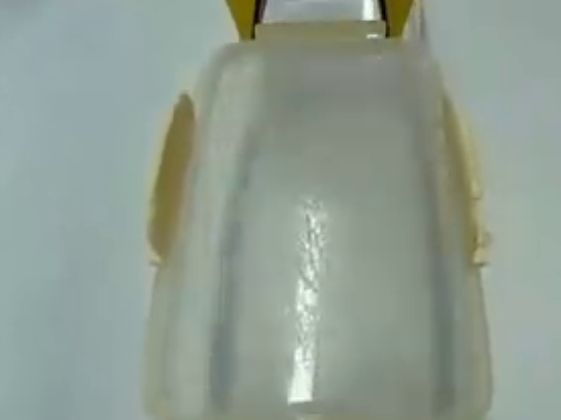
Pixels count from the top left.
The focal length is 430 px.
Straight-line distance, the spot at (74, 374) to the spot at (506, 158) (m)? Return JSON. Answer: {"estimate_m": 0.268}
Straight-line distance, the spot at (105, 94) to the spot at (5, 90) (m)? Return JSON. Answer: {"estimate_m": 0.162}
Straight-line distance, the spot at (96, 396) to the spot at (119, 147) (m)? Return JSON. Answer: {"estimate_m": 0.161}
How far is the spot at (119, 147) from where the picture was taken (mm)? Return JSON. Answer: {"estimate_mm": 278}
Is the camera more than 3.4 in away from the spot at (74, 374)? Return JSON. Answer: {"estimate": true}
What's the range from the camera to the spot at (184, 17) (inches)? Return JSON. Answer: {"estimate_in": 13.6}
